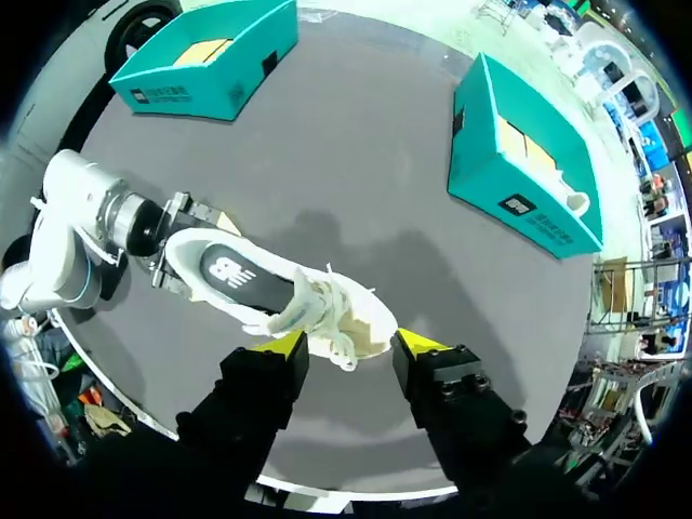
From where the picture was taken, pixel [218, 127] is about 32.5 cm away.
The Euclidean distance from pixel [500, 288] to pixel [193, 341] measures 52.6 cm.
Measured from the camera, pixel [350, 150] is 34.6 cm away.
Pixel [360, 262] has a depth from the camera of 32.4 cm.
The depth of pixel [500, 288] is 34.9 cm.
From the lens, pixel [193, 341] is about 27.3 cm away.
Relative to the camera, pixel [213, 182] sits at a depth of 31.1 cm.
